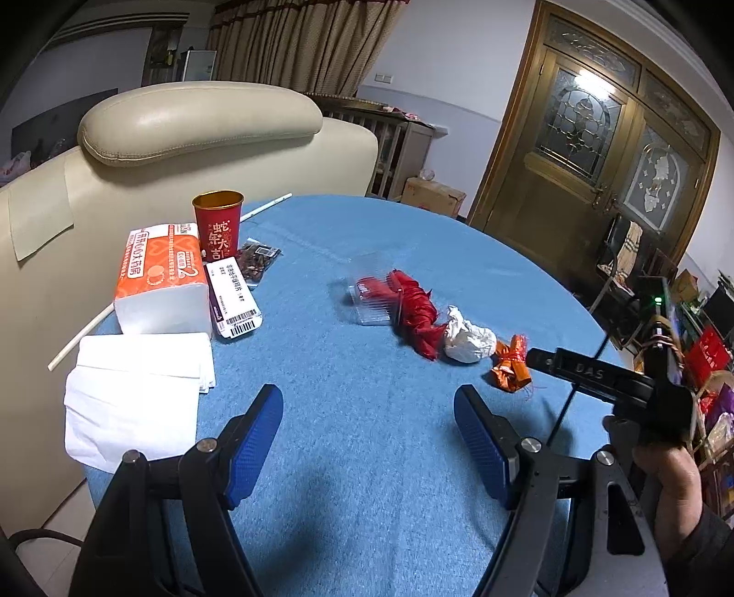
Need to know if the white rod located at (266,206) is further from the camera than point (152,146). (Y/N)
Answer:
Y.
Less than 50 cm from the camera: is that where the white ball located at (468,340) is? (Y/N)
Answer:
Y.
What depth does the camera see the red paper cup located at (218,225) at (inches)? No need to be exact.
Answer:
12 in.
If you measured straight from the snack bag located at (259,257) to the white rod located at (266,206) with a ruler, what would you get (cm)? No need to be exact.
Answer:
21 cm.
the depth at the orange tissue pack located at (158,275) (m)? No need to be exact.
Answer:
0.19 m.
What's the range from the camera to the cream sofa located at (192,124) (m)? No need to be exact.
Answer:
0.29 m.
